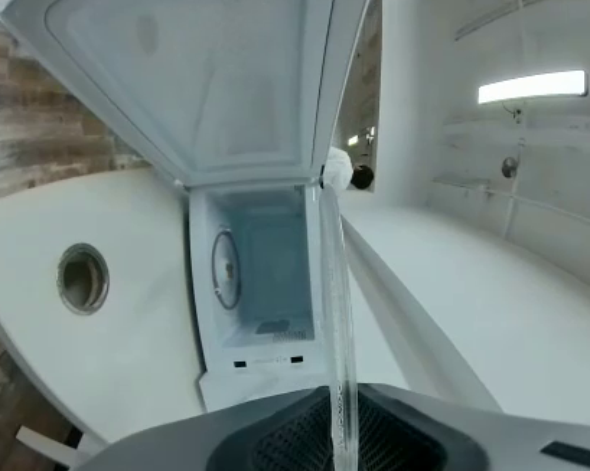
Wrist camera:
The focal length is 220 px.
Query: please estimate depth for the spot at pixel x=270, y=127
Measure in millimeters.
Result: around 251 millimeters
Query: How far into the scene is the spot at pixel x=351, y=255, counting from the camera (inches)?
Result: around 63.9 inches
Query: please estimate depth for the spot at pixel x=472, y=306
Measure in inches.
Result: around 28.0 inches
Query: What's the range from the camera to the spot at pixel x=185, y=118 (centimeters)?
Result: around 22.2 centimeters
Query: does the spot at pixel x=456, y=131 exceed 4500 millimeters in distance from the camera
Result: no
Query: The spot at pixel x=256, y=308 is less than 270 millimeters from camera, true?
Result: no
